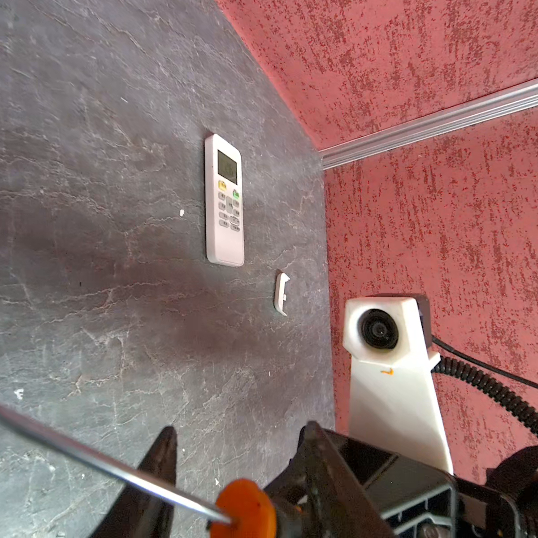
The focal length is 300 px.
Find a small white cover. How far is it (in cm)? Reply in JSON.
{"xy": [281, 294], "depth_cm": 44.3}
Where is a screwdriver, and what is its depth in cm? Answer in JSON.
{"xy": [245, 508], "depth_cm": 8.2}
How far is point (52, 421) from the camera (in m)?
0.180
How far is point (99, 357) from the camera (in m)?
0.209
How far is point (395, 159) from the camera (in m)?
0.685
